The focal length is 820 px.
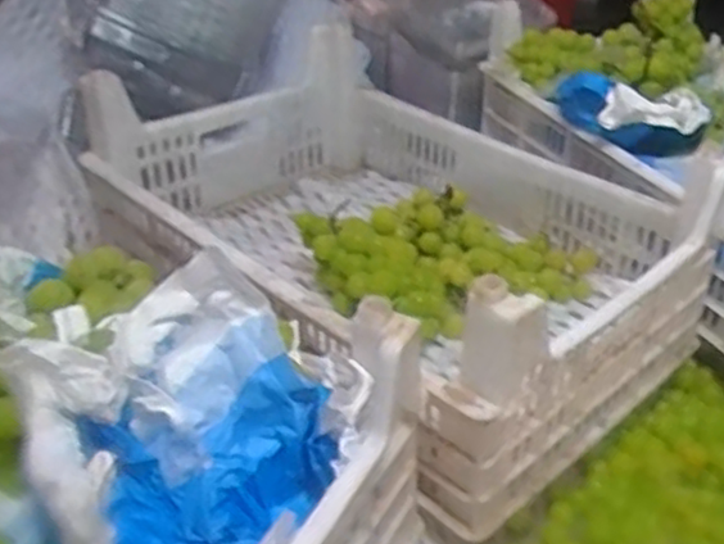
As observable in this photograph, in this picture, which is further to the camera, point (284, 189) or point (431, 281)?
point (284, 189)

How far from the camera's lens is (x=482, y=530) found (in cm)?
66.5

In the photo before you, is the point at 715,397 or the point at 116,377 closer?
the point at 116,377

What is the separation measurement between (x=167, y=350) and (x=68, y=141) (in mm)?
690

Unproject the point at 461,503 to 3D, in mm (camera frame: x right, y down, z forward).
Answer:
(78, 183, 633)

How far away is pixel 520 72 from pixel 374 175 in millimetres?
243

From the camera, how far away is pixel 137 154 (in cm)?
96.7

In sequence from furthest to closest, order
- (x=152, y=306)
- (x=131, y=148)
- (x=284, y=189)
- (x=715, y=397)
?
(x=284, y=189) → (x=131, y=148) → (x=715, y=397) → (x=152, y=306)

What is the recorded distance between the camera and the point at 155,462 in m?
0.530

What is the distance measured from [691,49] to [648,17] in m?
0.079

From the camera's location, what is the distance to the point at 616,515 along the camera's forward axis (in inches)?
29.44

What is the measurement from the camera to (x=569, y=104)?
3.222ft

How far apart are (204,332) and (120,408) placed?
10.7 centimetres

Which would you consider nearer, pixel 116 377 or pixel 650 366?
pixel 116 377

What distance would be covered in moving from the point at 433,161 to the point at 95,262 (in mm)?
495

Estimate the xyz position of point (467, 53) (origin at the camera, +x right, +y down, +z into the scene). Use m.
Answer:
(0.153, -0.310, 1.179)

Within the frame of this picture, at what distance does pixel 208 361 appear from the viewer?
0.605 metres

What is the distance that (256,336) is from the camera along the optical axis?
61.5cm

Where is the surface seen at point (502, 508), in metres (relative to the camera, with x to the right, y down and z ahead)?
(0.119, 0.200, 0.675)

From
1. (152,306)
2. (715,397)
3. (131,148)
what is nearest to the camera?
(152,306)

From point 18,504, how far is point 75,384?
97mm

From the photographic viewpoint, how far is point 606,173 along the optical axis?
980mm

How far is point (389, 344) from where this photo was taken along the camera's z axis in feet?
1.702
